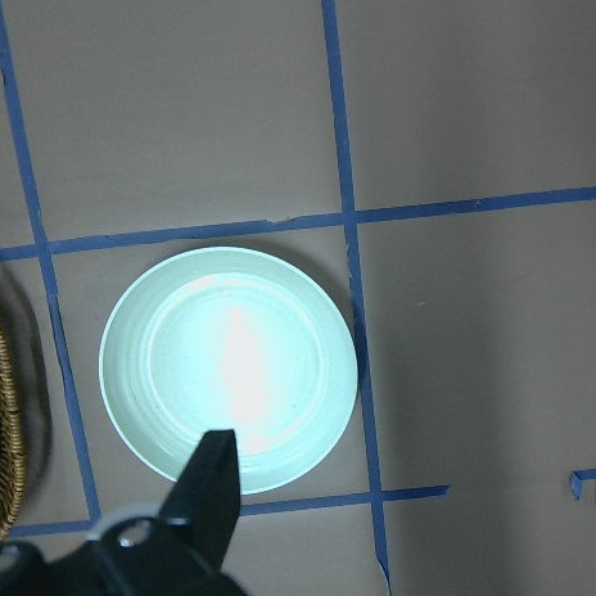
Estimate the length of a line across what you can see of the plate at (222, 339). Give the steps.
Actual size ≈ 19.8 cm
Edge pixels: (102, 345), (356, 390)
Apparent size = √((356 − 102)² + (390 − 345)²) = 258 px
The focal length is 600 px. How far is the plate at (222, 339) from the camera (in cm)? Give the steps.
Depth = focal length × actual size / apparent size = 600 × 19.8 / 258 = 46.0 cm
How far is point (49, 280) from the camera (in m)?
0.47
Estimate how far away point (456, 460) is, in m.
0.51
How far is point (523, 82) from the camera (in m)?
0.45
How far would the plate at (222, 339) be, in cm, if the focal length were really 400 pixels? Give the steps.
Depth = focal length × actual size / apparent size = 400 × 19.8 / 258 = 30.7 cm
